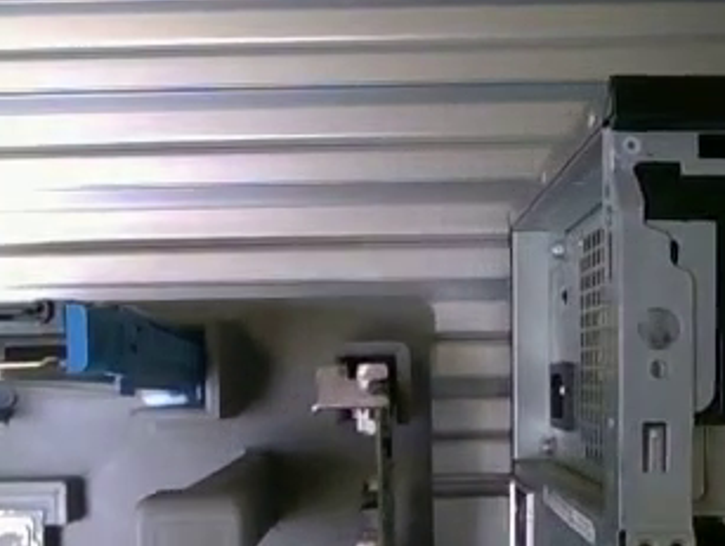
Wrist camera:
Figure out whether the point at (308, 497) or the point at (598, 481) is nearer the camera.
The point at (598, 481) is nearer.

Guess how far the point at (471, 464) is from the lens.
Roughly 0.372 meters from the viewpoint.

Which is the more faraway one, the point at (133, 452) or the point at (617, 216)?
The point at (133, 452), I'd say.

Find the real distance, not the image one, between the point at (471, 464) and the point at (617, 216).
My estimate is 0.184 meters.

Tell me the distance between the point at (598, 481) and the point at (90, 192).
0.233 meters or so.

